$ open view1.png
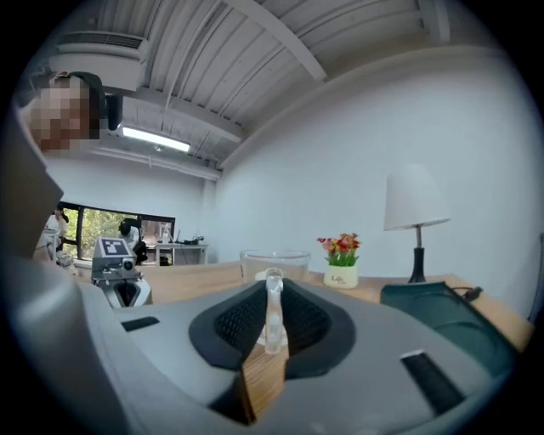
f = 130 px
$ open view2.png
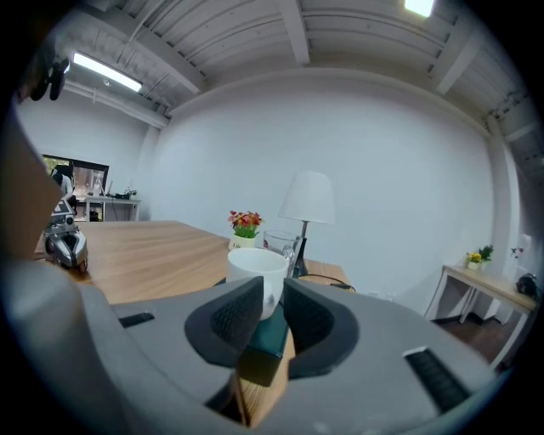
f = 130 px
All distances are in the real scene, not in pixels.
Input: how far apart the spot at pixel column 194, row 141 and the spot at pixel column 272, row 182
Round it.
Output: Around 146 centimetres, point to point.
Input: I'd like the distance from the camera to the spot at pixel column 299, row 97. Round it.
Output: Maybe 110 centimetres.
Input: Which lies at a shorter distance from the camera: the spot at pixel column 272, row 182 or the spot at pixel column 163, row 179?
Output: It's the spot at pixel column 272, row 182.
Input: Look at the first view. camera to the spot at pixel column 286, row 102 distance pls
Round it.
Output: About 147 centimetres.
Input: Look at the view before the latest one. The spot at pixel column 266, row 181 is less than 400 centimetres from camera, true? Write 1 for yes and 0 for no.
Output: 1
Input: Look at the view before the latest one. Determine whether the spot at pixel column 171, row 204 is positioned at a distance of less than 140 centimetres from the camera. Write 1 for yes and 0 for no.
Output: 0
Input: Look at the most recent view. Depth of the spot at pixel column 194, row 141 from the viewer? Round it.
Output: The depth is 158 centimetres.
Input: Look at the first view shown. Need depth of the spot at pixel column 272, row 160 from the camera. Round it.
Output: Roughly 172 centimetres from the viewpoint.
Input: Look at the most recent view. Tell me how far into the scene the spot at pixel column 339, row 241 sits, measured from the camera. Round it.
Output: Its depth is about 101 centimetres.
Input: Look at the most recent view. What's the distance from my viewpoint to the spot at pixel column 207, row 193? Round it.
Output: Roughly 146 centimetres.
